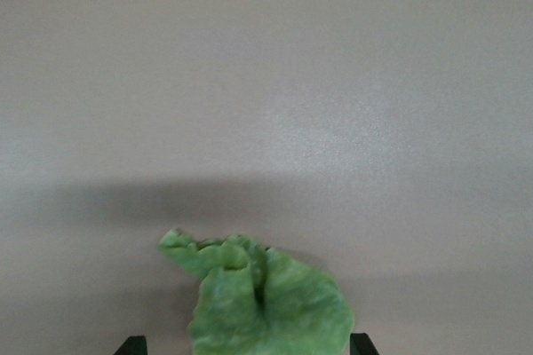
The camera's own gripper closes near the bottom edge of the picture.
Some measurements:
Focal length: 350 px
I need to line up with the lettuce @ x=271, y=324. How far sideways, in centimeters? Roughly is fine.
1 cm right
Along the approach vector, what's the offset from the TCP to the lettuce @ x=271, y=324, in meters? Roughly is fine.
0.07 m
